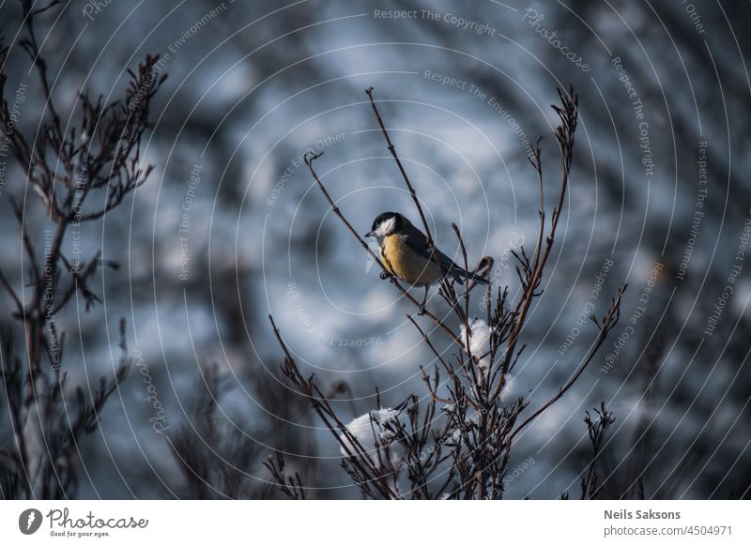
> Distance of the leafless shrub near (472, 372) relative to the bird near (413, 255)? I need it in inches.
Taking depth into account, the bird near (413, 255) and the leafless shrub near (472, 372) are 8.0 inches apart.
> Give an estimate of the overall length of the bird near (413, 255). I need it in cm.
End to end, the bird near (413, 255) spans about 13.7 centimetres.
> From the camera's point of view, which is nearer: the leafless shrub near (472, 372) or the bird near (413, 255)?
The nearer to the camera, of the leafless shrub near (472, 372) and the bird near (413, 255), is the leafless shrub.
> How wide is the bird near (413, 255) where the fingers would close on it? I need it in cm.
A grasp on the bird near (413, 255) requires a jaw opening of about 5.1 centimetres.
